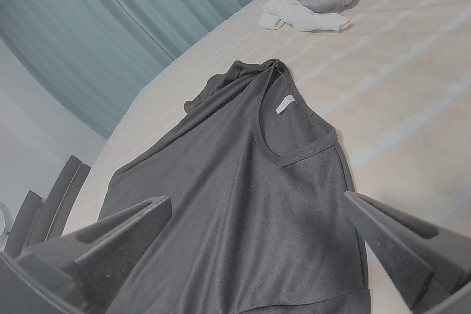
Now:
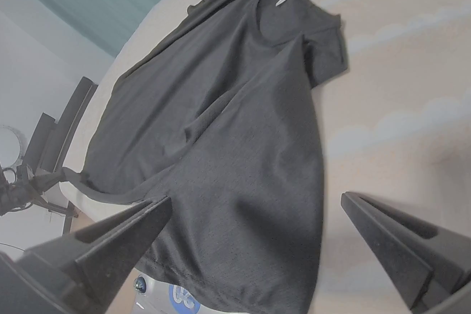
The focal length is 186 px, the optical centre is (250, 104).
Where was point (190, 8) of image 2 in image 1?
[187, 104]
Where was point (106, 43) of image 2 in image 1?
[96, 122]
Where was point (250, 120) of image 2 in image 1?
[279, 241]
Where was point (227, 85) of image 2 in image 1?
[246, 203]
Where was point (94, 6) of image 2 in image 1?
[84, 85]
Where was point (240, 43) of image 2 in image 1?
[250, 155]
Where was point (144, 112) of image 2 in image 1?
hidden
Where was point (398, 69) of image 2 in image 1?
[401, 179]
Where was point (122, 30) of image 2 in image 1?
[112, 110]
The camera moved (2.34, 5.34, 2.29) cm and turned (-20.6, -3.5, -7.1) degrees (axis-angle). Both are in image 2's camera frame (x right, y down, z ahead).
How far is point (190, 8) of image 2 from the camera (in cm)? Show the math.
Match in image 1: (187, 104)
Lens distortion: too large to triangulate
Depth: about 40.8 cm
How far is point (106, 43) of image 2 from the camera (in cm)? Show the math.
Match in image 1: (96, 122)
Lens distortion: too large to triangulate
Depth: about 202.2 cm
